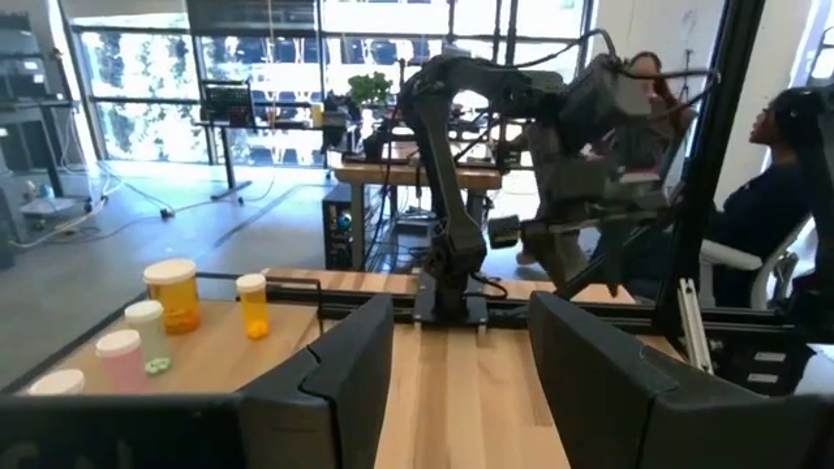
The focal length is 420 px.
If a hand at the photo's centre reaches for the white cap located at (61, 382), does it go left or right? Left
Would packing the white cap located at (61, 382) away shrink the tally of items right of the gripper in the camera's view? No
